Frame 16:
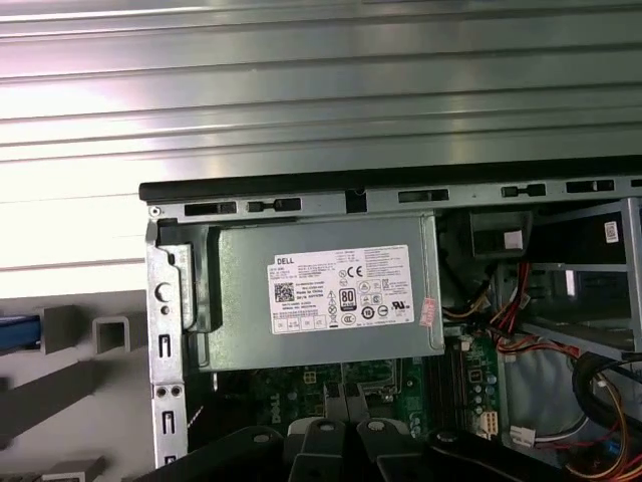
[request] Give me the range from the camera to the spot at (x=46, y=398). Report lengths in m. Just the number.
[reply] 0.294
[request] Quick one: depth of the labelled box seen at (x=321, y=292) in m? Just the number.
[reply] 0.215
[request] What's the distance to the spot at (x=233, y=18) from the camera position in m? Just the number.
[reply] 0.383
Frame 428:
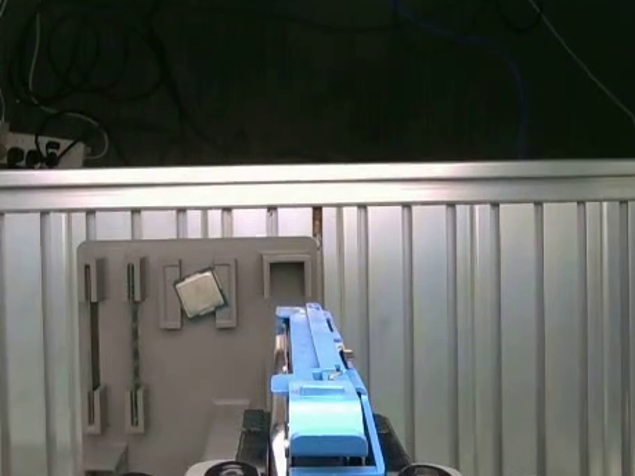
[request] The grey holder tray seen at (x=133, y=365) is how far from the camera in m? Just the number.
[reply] 0.452
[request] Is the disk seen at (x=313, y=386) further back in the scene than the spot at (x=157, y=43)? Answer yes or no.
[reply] No.
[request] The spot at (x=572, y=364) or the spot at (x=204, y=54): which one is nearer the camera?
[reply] spot at (x=572, y=364)
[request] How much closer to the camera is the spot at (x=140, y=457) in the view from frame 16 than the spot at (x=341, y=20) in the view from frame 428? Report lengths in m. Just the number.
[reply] 0.947
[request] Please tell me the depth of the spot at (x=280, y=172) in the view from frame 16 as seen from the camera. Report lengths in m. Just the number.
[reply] 0.377
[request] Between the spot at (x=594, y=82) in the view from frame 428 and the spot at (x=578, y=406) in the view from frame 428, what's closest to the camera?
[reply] spot at (x=578, y=406) in the view from frame 428
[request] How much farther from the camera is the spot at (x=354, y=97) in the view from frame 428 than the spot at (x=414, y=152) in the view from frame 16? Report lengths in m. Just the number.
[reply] 0.935
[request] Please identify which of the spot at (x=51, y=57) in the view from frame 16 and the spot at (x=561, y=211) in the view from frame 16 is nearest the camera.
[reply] spot at (x=561, y=211) in the view from frame 16
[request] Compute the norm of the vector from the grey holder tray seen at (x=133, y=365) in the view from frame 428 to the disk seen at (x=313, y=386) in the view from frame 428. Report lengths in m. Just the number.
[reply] 0.352
